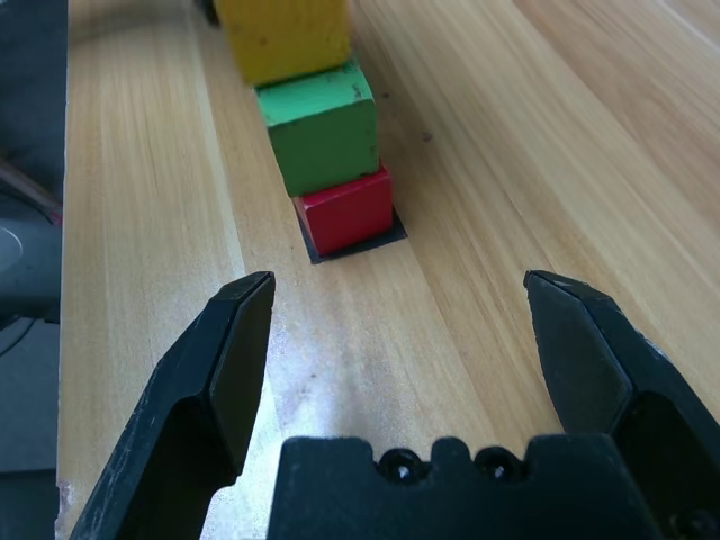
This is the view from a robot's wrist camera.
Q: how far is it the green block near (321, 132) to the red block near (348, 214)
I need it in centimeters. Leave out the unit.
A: 4.4
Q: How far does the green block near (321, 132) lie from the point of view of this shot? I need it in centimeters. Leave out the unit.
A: 15.9
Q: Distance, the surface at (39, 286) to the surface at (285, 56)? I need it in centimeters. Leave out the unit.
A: 37.4
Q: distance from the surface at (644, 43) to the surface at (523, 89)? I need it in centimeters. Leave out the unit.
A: 8.9
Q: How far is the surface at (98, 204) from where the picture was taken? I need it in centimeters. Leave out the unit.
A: 23.9
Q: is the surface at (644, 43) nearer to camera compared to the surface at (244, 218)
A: Nope.
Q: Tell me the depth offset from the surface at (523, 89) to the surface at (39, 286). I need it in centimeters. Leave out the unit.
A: 14.0
